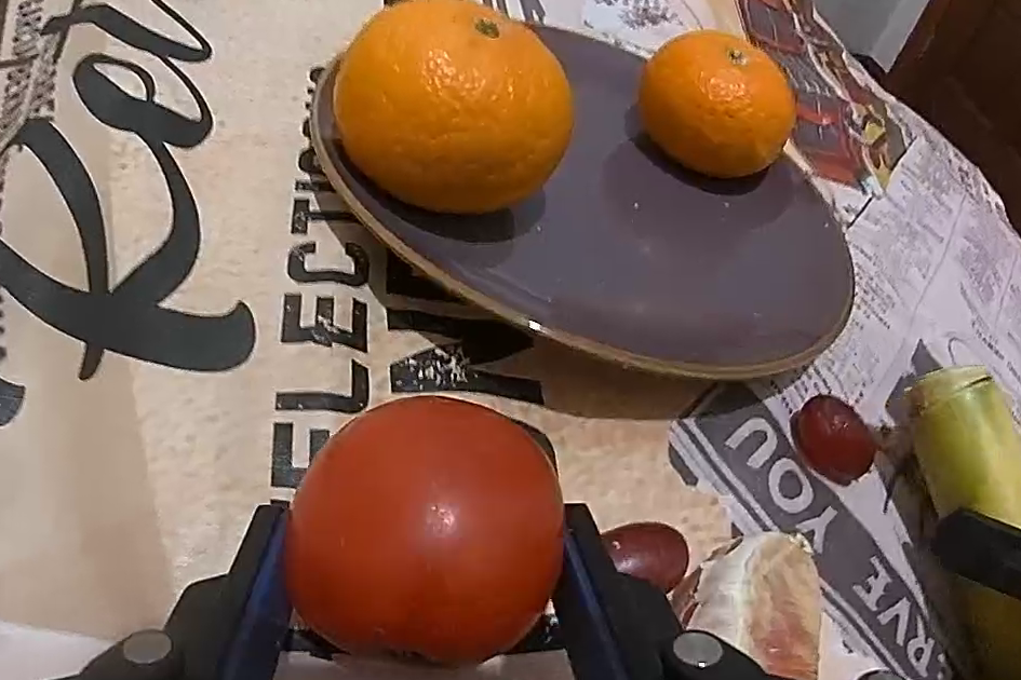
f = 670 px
How far off is the red tomato at (426, 527) from the purple plate at (642, 261)?
Options: 15.1 inches | 7.6 inches | 10.7 inches | 5.4 inches
5.4 inches
Estimate the distance between the camera and the purple plate at (642, 261).
Options: 7.9 inches | 5.2 inches
7.9 inches
Determine the physical width of the red tomato at (426, 527).
Options: 1.7 inches | 3.7 inches
1.7 inches
